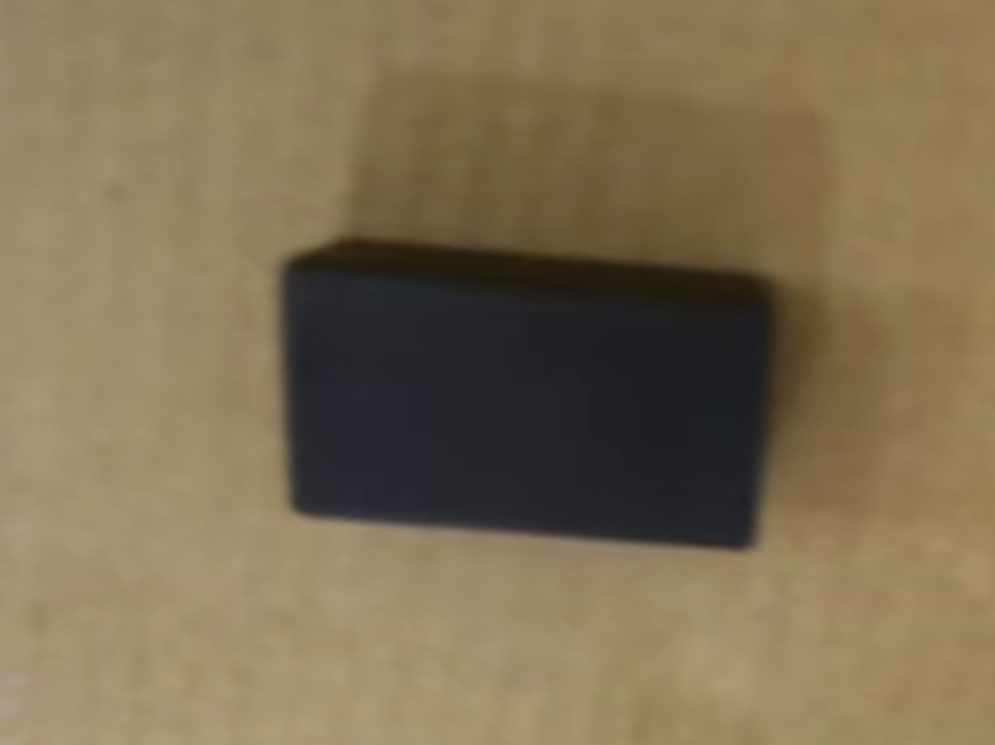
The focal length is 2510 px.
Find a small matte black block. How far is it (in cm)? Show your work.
Position in the image: (467, 384)
Edges: (286, 374), (763, 410)
Size in the image = √((763 − 286)² + (410 − 374)²) = 478 px
Physical size ≈ 3.4 cm
Depth = focal length × physical size / size in the image = 2510 × 3.4 / 478 = 17.9 cm
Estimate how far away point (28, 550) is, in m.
0.20
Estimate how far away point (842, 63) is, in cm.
18.5
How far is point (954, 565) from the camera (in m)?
0.20
